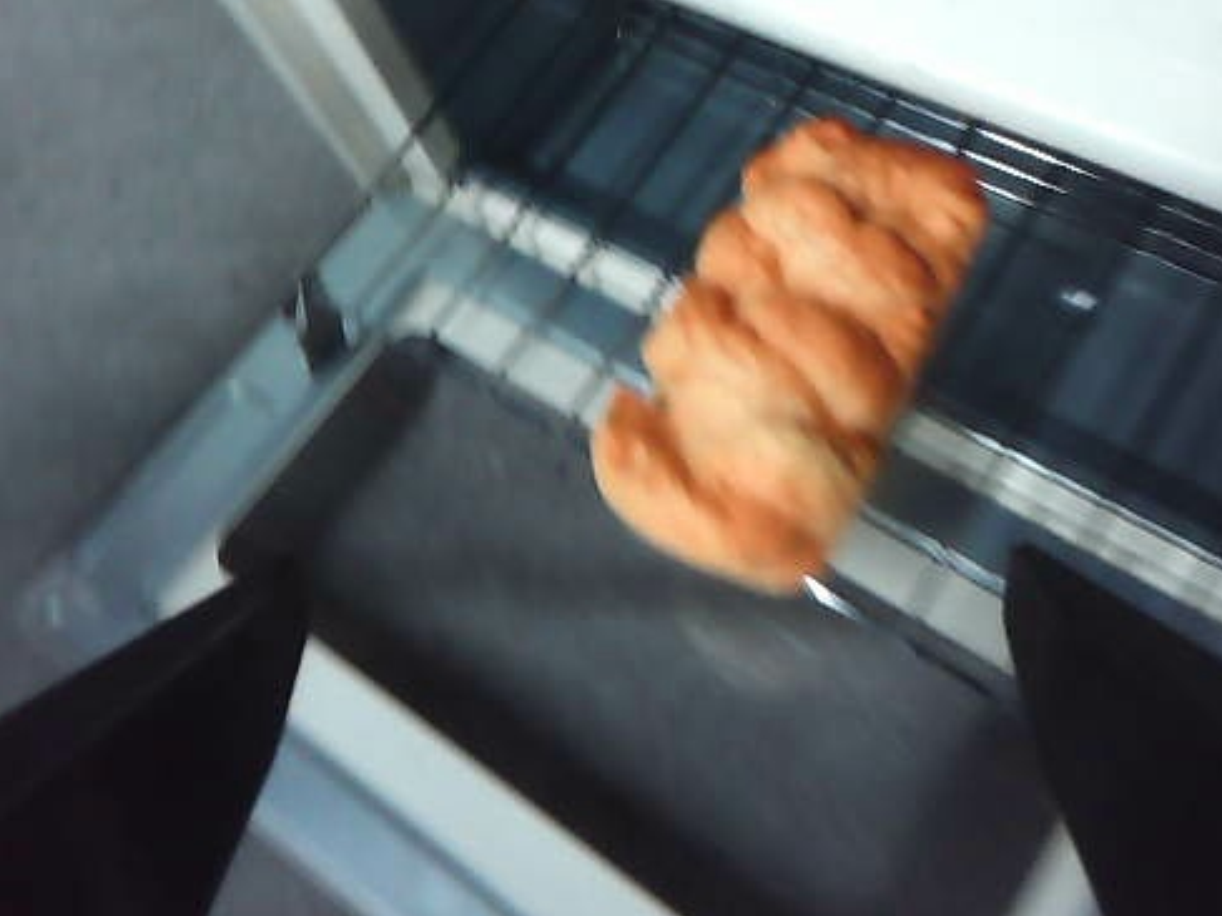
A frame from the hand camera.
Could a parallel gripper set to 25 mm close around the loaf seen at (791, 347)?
no
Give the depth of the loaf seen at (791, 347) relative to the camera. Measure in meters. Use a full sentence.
The z-distance from the camera to the loaf seen at (791, 347) is 0.223 m.
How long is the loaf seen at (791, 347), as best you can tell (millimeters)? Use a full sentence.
End to end, the loaf seen at (791, 347) spans about 98 mm.
